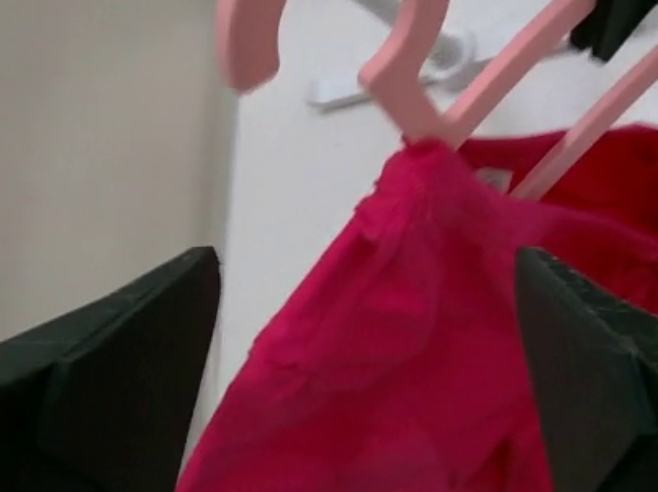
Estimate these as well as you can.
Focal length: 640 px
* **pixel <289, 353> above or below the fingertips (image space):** below
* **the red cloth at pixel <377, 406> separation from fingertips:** 18 centimetres
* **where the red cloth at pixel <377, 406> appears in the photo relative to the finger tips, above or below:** below
